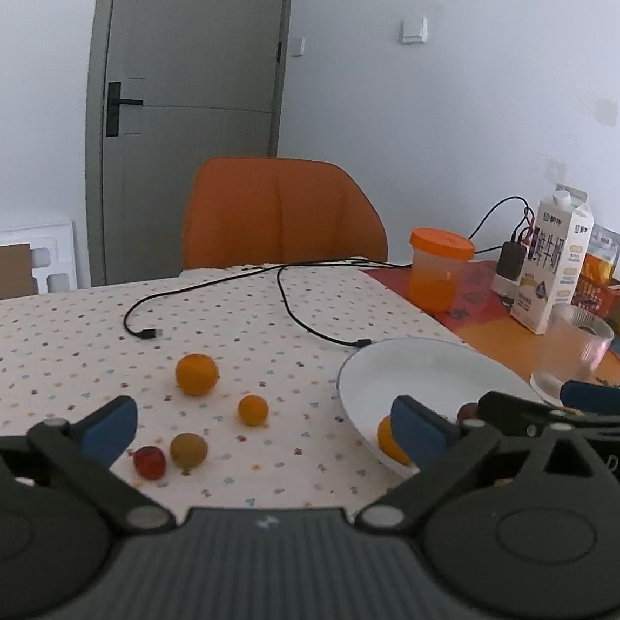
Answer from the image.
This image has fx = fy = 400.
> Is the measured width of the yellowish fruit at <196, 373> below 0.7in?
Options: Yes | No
No
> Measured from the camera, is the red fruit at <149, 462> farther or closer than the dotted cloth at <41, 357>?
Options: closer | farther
closer
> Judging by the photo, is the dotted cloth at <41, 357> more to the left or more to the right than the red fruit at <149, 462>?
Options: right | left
left
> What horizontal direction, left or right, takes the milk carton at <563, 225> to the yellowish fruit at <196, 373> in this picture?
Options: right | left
left
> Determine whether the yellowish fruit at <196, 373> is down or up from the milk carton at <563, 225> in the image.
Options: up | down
down
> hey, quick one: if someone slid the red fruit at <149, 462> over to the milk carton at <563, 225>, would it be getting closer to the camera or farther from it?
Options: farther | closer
farther
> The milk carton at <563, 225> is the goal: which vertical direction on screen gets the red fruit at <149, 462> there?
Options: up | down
up
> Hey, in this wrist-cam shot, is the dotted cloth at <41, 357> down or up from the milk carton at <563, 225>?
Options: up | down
down
